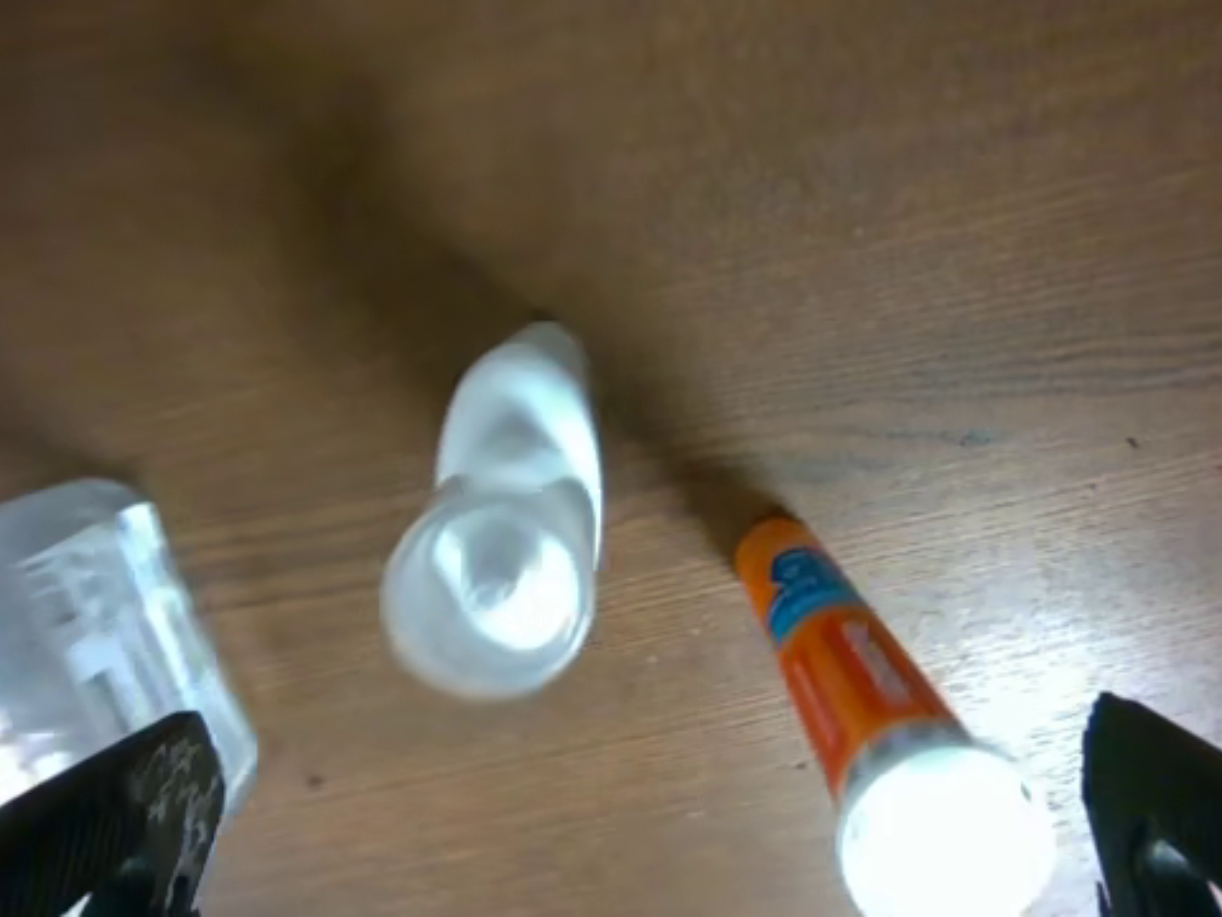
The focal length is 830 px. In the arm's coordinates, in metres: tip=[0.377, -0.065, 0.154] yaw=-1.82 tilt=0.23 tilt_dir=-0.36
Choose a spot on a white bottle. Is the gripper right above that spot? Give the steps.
White bottle: at (495, 533)
Where the gripper would land: (605, 461)
Gap right in the image ≈ -0.019 m
Gap up in the image ≈ 0.012 m (measured in the arm's xy plane; from this camera angle, the point appears below the landing spot)
Image right, in the arm's axes = (cos(yaw), sin(yaw)) = (cos(-1.82), sin(-1.82)) = (-0.247, -0.969)
Image up, in the arm's axes = (-sin(yaw), cos(yaw)) = (0.969, -0.247)
Move = gap right × image right + gap up × image up = -0.019 × (-0.247, -0.969) + 0.012 × (0.969, -0.247) = (0.016, 0.015) m
Target = tip + move = (0.377, -0.065) + (0.016, 0.015) = (0.393, -0.050) m
Length of the move = √(0.016² + 0.015²) = 0.022 m
Lined up (within 0.02 m)? 0.022 ≥ 0.02, so no
